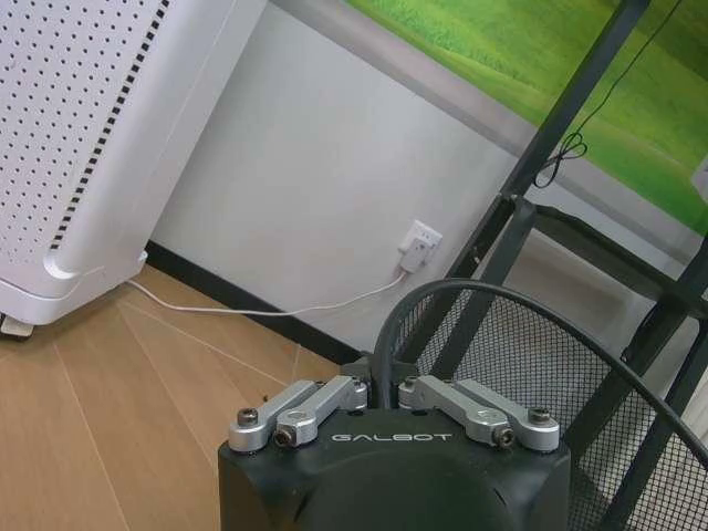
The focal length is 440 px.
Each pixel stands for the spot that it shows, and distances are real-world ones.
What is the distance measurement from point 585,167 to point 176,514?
111.7 centimetres

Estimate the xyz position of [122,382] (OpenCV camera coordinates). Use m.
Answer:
(-0.360, 0.172, 0.668)

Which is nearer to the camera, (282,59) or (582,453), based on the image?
(282,59)

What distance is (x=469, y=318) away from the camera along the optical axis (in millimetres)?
842

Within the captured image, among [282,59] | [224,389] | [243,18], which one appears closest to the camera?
[243,18]

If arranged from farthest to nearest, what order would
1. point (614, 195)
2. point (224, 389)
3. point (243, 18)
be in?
1. point (614, 195)
2. point (224, 389)
3. point (243, 18)

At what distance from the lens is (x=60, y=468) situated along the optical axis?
1.607ft

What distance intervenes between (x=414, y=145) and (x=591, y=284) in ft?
1.97

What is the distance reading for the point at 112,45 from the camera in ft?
1.67

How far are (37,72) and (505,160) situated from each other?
0.93 metres

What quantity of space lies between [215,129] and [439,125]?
1.759ft

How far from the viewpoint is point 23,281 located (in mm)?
568

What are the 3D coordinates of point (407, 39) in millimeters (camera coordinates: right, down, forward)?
(120, -536, 1002)

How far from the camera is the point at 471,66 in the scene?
3.349 feet

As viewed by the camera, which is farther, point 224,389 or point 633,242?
point 633,242

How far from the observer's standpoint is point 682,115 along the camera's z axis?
3.493ft

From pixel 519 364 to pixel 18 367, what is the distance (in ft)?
3.62

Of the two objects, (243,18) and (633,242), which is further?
(633,242)

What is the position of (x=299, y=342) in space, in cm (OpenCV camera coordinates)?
(-14.8, 18.7, 114.3)

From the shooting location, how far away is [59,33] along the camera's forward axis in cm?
50.7

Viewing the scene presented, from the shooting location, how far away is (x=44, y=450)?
0.50 meters

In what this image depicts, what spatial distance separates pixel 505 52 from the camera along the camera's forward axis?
1.02 meters

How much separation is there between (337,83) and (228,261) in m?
0.51
